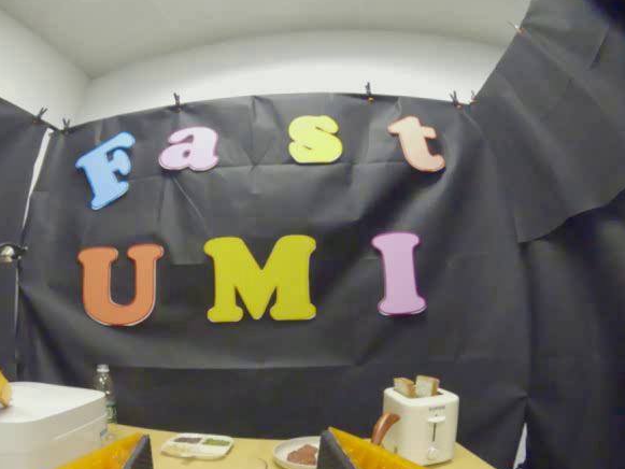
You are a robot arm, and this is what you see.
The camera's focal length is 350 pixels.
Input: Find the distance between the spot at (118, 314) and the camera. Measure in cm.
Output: The spot at (118, 314) sits 94.0 cm from the camera.
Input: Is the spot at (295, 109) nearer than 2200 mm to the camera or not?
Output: yep
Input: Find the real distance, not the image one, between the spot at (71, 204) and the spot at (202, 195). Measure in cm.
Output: The actual distance between the spot at (71, 204) and the spot at (202, 195) is close to 52.3 cm.
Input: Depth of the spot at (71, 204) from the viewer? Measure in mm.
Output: The z-distance from the camera to the spot at (71, 204) is 1085 mm.
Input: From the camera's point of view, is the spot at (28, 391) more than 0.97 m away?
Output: nope
